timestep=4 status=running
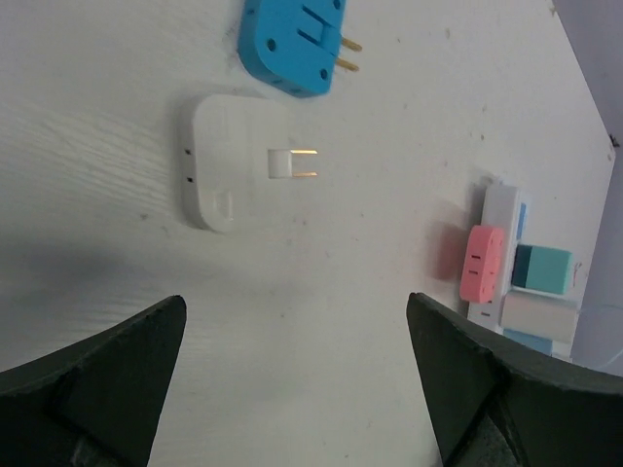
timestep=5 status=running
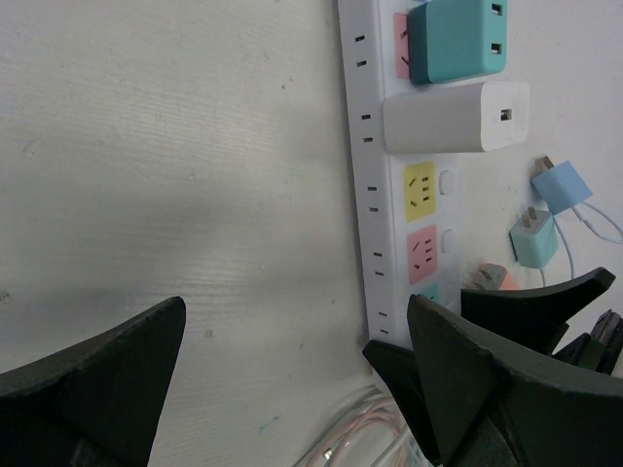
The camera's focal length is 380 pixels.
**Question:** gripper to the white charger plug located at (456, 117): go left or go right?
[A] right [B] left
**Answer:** [A] right

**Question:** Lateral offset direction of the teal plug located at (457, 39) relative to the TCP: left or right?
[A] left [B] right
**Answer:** [B] right

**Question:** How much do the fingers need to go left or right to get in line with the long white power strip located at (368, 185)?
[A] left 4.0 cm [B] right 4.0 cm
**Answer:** [B] right 4.0 cm

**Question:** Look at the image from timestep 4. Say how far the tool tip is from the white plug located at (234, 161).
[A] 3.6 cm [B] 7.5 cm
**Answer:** [B] 7.5 cm

